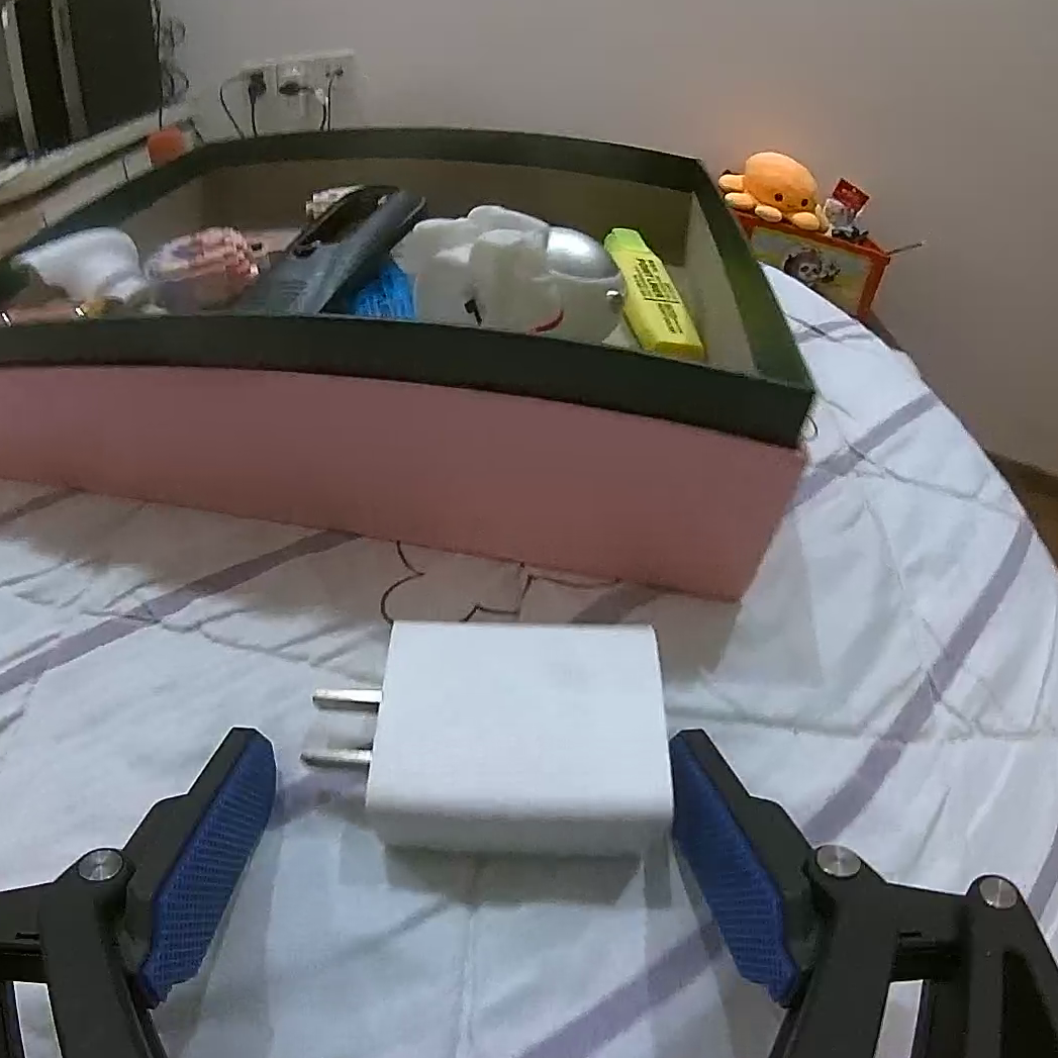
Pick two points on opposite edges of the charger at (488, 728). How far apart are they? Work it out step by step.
Real size ≈ 4.1 cm
Edges: (486, 852), (491, 624)
Size in pixels = √((491 − 486)² + (852 − 624)²) = 228 px
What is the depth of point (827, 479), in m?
0.170
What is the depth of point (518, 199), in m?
0.279
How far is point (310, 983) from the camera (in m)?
0.087
